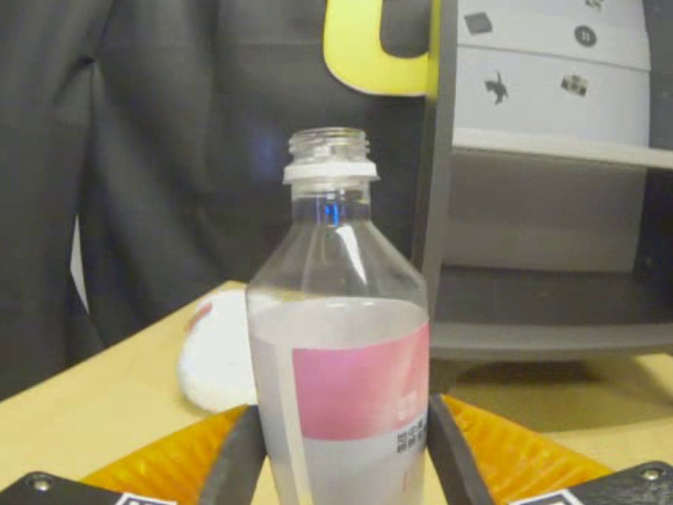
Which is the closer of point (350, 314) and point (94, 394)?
point (350, 314)

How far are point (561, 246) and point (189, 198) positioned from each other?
2.628 ft

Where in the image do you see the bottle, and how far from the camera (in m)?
(337,371), 0.121 m

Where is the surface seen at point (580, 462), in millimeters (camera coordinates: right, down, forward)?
(64, 68, 91)

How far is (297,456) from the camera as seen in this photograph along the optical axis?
0.128 meters

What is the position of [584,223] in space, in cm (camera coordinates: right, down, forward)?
(40.6, -4.1, 63.0)

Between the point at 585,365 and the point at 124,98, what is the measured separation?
45.56 inches

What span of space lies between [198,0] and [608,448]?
1237 millimetres

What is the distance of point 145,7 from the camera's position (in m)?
0.840

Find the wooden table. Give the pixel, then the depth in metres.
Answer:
[91, 414], 0.432 metres

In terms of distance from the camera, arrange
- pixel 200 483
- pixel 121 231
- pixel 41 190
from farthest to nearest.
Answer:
pixel 121 231 > pixel 41 190 > pixel 200 483

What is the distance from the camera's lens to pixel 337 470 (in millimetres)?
126

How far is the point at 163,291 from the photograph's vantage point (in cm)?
105.5

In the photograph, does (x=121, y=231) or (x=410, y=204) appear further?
(x=121, y=231)

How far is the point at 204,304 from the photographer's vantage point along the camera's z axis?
1.875 ft

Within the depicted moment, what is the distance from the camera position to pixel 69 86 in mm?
811

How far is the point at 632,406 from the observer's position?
46.6 centimetres

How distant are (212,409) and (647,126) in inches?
32.48

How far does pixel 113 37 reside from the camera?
86.5 centimetres
